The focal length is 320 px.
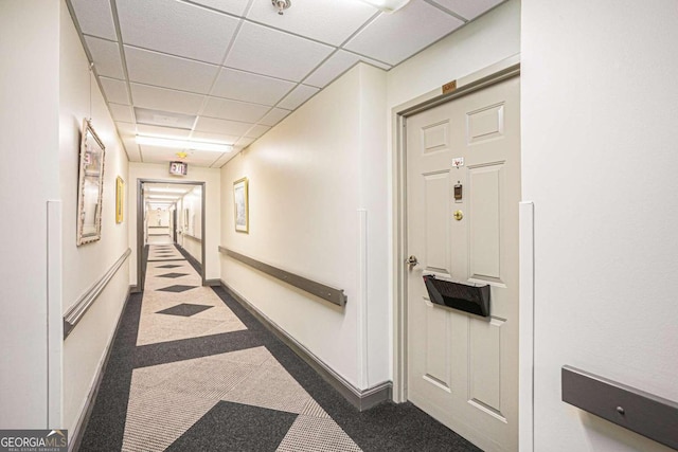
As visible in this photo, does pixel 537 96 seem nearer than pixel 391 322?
Yes

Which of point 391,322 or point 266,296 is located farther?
point 266,296

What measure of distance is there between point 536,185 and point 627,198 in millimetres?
321

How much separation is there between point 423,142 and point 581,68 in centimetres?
115

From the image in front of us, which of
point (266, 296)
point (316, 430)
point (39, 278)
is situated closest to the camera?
point (39, 278)

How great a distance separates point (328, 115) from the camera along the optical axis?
2.88 metres

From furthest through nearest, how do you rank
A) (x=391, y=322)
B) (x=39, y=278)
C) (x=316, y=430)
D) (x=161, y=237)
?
(x=161, y=237) > (x=391, y=322) > (x=316, y=430) > (x=39, y=278)

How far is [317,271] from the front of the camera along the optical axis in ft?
10.0

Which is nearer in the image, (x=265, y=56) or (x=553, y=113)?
(x=553, y=113)

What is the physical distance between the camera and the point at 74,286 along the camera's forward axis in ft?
6.62

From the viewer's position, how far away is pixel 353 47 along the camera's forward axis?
7.29 feet

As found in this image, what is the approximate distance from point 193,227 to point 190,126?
8.50 meters

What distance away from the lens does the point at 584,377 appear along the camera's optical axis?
1.22 metres

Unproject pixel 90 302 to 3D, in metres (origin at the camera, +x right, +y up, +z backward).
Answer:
(-1.78, -0.55, -2.31)

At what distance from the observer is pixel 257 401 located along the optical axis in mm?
2527

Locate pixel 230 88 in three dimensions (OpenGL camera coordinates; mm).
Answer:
(-978, 1241, -2898)

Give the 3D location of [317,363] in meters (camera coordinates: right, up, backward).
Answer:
(-0.20, -1.29, -3.01)

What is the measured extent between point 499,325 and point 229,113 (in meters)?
3.31

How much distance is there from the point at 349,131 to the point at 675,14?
6.03ft

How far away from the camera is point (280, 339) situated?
3852mm

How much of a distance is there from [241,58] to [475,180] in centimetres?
187

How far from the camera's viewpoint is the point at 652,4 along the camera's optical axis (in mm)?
1107

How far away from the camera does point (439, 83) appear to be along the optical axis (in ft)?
7.09
